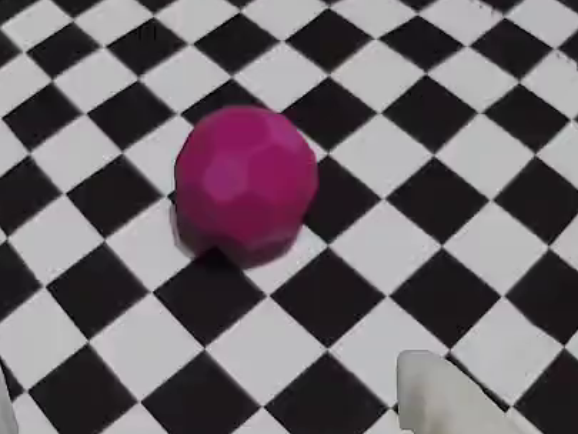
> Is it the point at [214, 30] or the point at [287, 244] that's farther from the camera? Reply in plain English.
The point at [214, 30] sits farther back.
